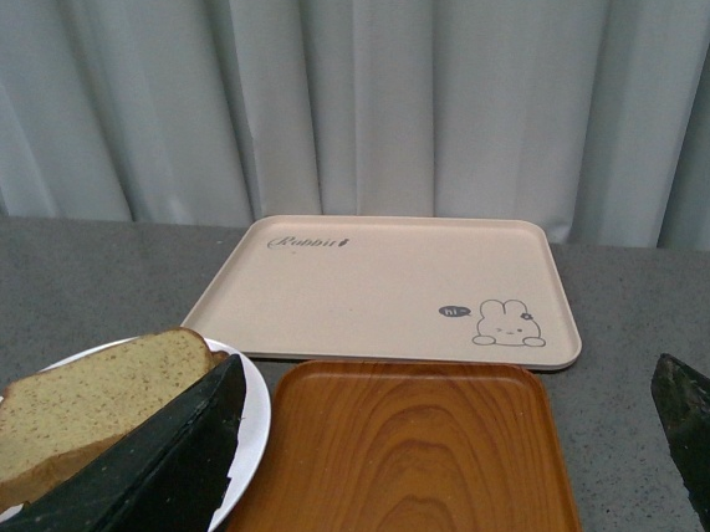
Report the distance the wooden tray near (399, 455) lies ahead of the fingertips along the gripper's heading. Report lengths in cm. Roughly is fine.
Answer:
16 centimetres.
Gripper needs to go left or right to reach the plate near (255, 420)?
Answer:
Left.
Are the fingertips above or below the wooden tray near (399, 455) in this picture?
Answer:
Above.
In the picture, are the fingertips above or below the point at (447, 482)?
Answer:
Above.
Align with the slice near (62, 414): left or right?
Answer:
Left.
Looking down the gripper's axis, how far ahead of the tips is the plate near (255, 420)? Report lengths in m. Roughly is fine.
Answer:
0.17 metres.
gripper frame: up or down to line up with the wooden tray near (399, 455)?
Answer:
Down.
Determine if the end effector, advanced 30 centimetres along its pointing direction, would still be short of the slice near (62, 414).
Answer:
No.
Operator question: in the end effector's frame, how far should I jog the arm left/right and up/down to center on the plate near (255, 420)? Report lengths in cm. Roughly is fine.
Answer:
Left by 11 centimetres, down by 21 centimetres.
